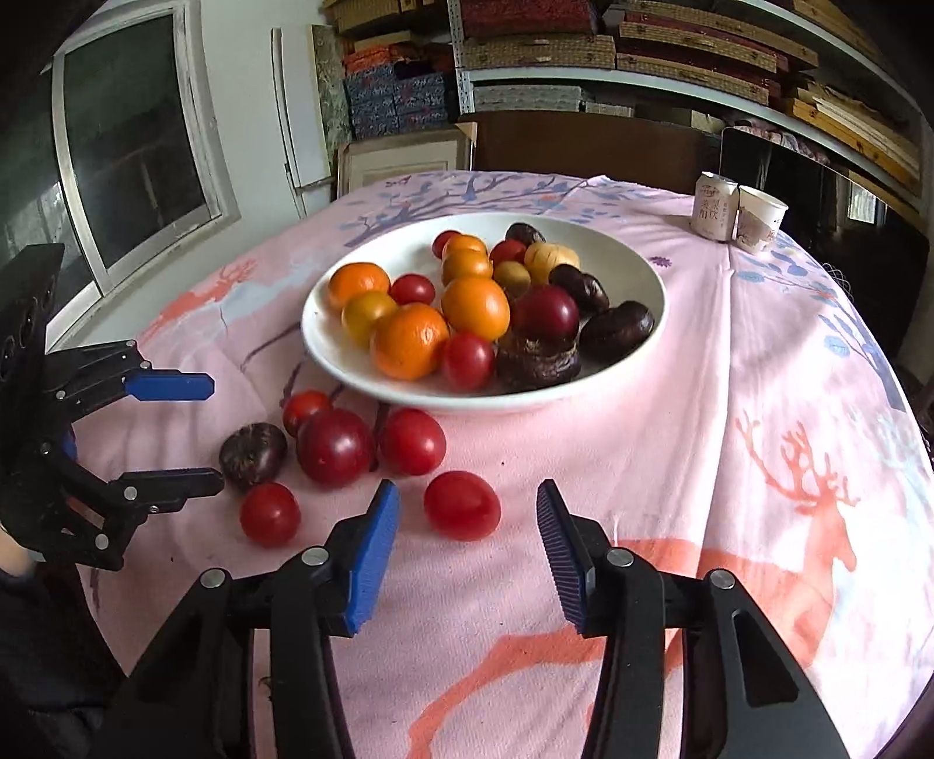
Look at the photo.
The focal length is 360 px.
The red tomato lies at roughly thirteen centimetres from the camera.
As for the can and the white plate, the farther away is the can.
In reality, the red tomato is three centimetres wide.
